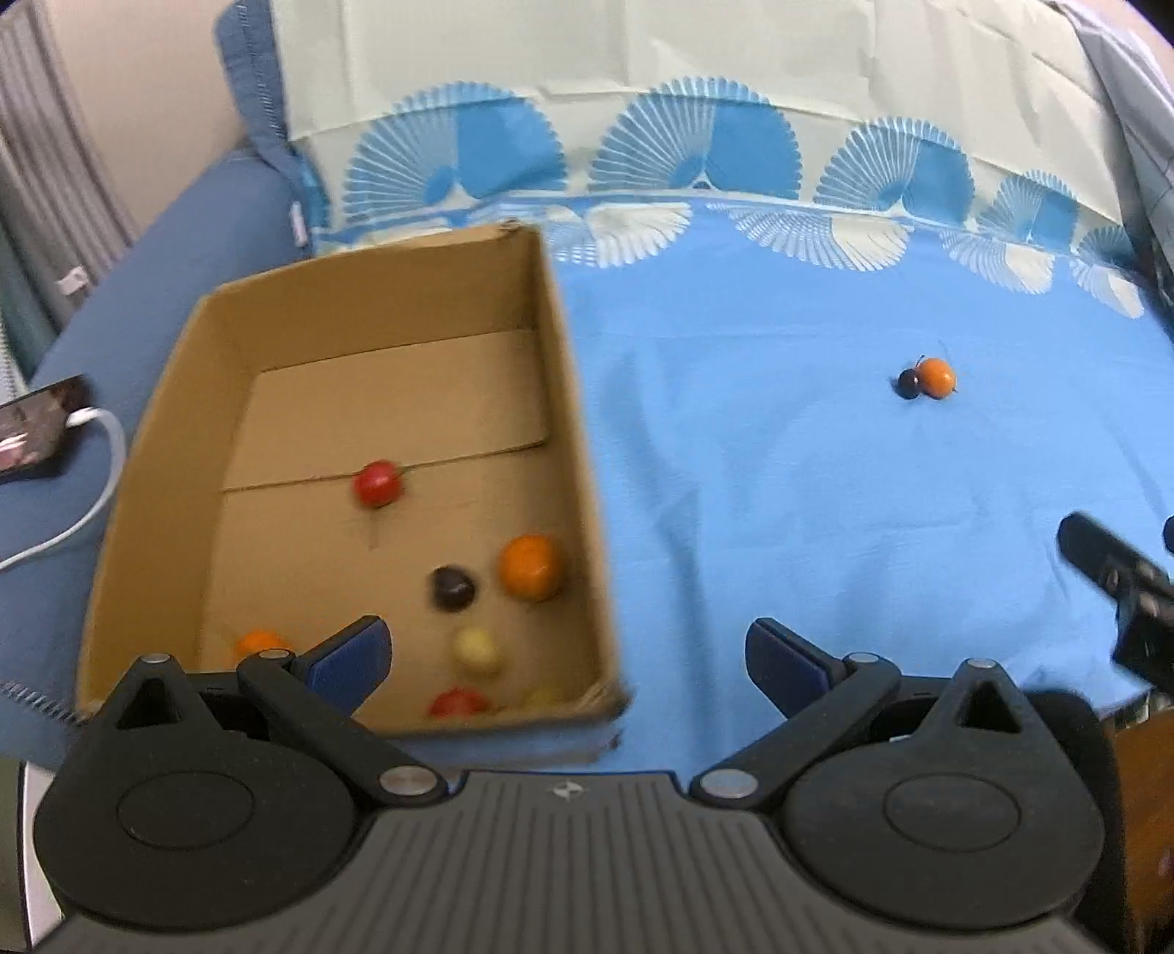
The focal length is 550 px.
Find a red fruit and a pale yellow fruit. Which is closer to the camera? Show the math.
Red fruit: pixel (378, 483), depth ≈ 35.3 cm
Pale yellow fruit: pixel (478, 649), depth ≈ 28.6 cm
Depths: 28.6 < 35.3
Answer: pale yellow fruit
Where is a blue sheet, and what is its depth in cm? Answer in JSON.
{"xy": [771, 514], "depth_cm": 37.8}
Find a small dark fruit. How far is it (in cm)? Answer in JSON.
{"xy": [910, 382], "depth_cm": 42.8}
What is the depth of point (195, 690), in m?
0.072
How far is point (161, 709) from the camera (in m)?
0.073
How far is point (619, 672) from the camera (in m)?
0.198
